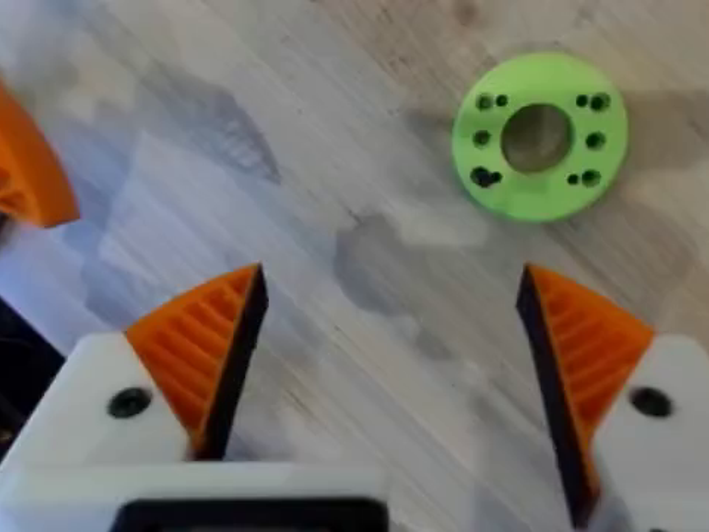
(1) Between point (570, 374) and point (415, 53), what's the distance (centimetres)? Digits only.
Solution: 20.6
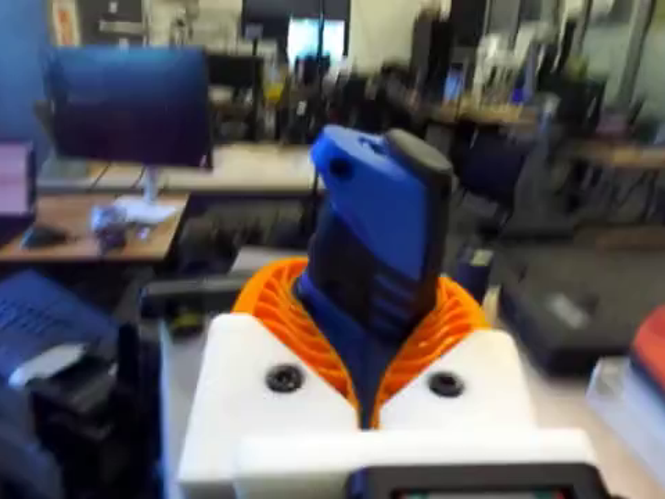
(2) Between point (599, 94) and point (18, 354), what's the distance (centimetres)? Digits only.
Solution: 499.1
